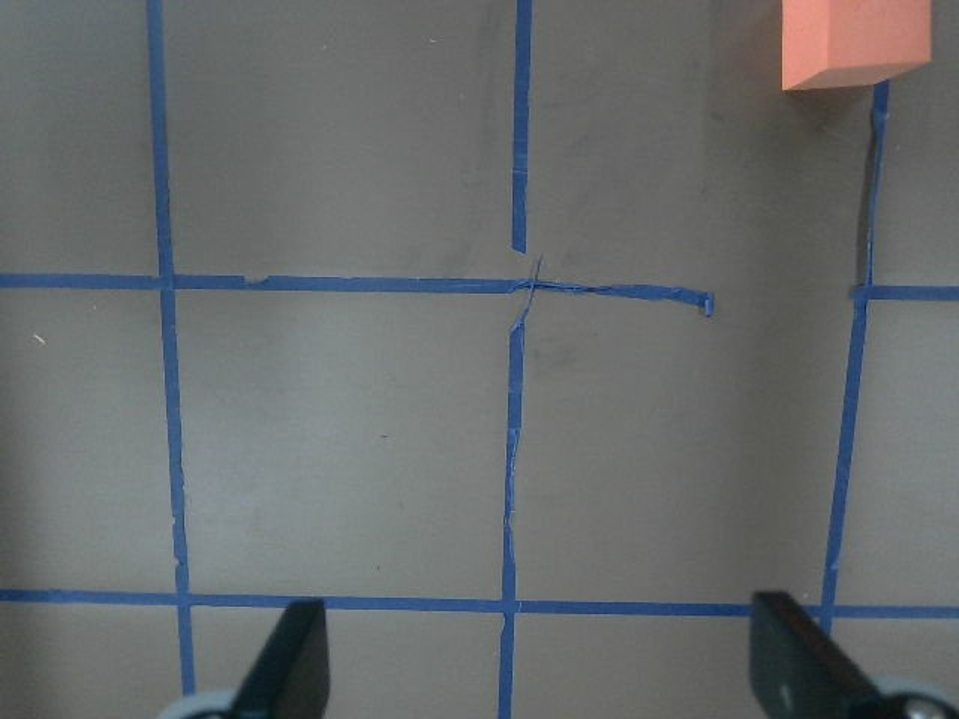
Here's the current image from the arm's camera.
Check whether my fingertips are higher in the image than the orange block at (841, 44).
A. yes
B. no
B
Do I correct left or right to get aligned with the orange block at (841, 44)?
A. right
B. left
A
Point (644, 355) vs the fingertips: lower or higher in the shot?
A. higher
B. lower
A
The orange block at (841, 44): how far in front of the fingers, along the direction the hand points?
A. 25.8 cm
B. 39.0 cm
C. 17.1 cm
A
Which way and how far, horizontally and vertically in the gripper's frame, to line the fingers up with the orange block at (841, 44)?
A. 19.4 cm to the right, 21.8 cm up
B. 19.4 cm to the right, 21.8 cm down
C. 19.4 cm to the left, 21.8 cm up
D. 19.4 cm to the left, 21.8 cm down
A
